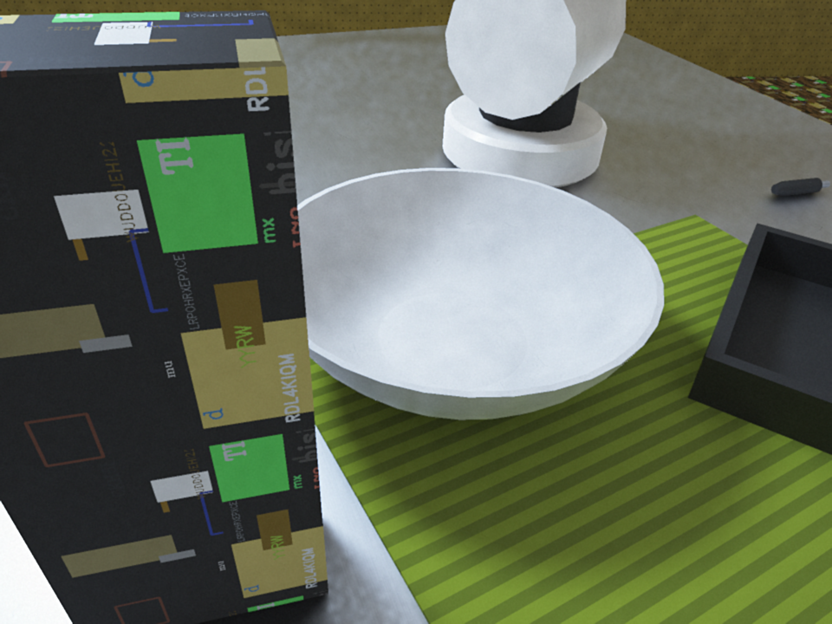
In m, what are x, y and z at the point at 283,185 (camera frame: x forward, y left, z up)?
(0.130, 0.027, 0.026)

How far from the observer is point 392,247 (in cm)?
37.3

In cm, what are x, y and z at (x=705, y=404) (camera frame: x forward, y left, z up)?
(31.1, -13.9, -4.4)

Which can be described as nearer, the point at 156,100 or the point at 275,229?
the point at 156,100

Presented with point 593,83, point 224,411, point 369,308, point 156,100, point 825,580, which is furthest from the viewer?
point 593,83

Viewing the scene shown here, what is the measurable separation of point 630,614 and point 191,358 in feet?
0.582

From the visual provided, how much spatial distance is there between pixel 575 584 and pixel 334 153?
385 mm

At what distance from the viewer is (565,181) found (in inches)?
19.08

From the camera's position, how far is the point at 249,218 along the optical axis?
0.436 ft

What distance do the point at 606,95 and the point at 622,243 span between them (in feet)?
1.262

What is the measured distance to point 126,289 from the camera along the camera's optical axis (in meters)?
0.135

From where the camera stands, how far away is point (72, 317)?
0.136 metres

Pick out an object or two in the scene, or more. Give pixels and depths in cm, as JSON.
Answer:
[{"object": "plug", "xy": [799, 186], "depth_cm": 48.9}]

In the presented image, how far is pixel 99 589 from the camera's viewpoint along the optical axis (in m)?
0.195

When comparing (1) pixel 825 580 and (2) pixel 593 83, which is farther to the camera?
(2) pixel 593 83

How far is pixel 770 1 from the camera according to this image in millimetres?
2920

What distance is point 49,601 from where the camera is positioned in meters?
0.225

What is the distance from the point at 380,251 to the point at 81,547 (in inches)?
8.88
